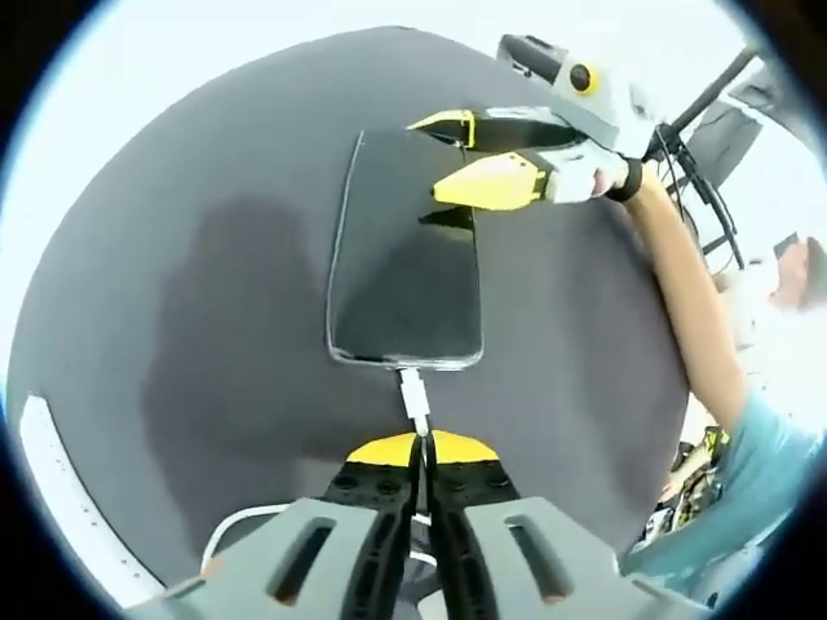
**Hey, how wide's the phone seen at 405,258, in inches? Use a full sentence.**
A grasp on the phone seen at 405,258 requires a jaw opening of about 3.2 inches.

**Looking at this photo, what's the depth of the phone seen at 405,258, in inches? Use a full sentence.**
The z-distance from the camera to the phone seen at 405,258 is 5.7 inches.

